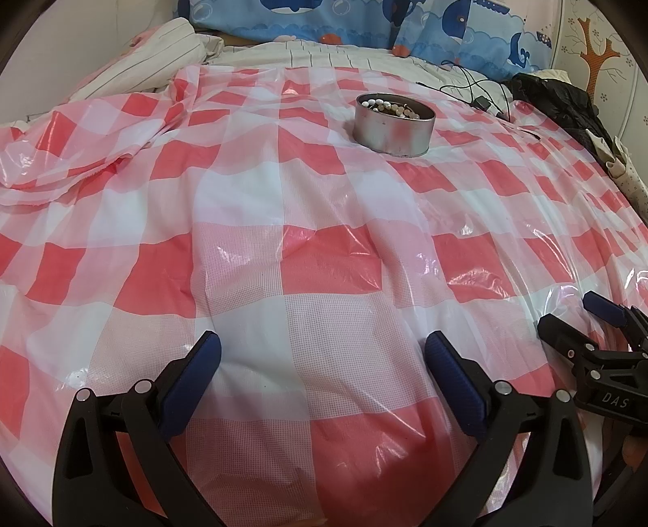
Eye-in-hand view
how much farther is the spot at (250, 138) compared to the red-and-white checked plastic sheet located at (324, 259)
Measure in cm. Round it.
The spot at (250, 138) is 5 cm farther back.
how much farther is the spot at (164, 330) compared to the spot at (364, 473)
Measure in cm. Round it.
The spot at (164, 330) is 3 cm farther back.
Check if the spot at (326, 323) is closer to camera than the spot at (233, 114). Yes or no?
Yes
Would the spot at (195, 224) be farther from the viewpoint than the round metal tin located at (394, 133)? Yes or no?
No
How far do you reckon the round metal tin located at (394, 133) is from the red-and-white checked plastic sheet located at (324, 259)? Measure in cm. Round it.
18 cm
